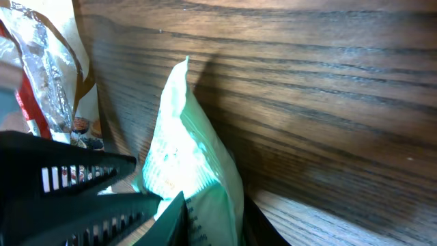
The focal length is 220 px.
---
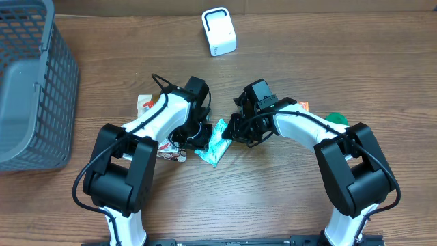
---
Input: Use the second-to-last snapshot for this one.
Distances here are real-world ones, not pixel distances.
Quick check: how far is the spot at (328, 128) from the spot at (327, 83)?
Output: 15 mm
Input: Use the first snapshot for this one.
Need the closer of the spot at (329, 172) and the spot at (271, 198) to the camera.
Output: The closer one is the spot at (329, 172).
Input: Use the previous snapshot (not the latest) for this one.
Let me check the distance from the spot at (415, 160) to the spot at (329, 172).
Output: Roughly 24 mm in a straight line.
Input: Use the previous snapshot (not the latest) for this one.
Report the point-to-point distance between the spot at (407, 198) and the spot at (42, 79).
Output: Somewhere around 225 mm.
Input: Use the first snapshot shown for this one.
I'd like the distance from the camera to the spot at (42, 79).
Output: Roughly 169 mm.
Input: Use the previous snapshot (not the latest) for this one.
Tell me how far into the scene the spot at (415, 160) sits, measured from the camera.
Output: I'd say 62 mm.
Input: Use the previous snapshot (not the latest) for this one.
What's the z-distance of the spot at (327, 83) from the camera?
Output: 69 mm, roughly.
